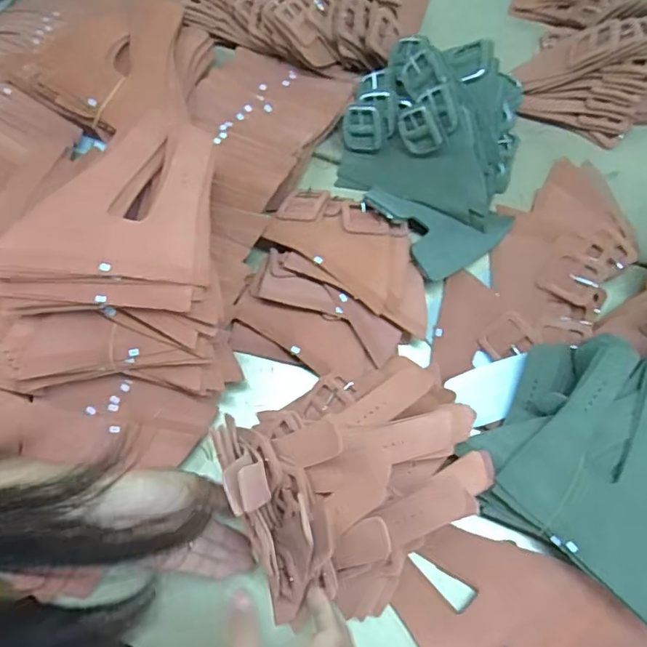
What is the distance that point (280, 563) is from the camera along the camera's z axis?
443mm

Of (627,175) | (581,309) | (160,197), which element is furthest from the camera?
(627,175)

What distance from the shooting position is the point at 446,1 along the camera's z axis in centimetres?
69.1

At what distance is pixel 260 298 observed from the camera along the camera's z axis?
54.8 cm

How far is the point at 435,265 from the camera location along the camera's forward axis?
55.4 cm

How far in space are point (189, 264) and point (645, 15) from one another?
55.5 centimetres

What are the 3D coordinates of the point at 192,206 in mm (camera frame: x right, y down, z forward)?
(-112, -99, 464)

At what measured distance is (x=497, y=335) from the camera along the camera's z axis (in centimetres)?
53.9

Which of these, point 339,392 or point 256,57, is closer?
point 339,392

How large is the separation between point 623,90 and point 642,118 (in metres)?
0.040

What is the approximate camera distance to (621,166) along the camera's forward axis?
0.606 metres

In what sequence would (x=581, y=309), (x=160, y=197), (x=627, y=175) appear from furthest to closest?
(x=627, y=175) > (x=581, y=309) > (x=160, y=197)

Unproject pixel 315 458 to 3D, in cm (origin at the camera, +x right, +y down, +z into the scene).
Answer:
(-0.6, 10.7, 43.1)

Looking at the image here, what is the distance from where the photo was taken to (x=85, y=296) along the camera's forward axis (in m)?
0.443

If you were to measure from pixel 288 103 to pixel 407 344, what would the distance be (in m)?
0.302

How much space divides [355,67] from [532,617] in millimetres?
598

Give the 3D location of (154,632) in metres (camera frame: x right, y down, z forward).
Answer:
(-0.153, 0.279, 0.492)

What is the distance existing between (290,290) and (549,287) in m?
0.254

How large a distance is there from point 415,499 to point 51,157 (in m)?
0.520

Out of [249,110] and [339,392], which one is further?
[249,110]

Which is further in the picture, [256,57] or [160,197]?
[256,57]

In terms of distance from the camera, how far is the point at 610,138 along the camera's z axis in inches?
23.91

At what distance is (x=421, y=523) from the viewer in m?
0.420
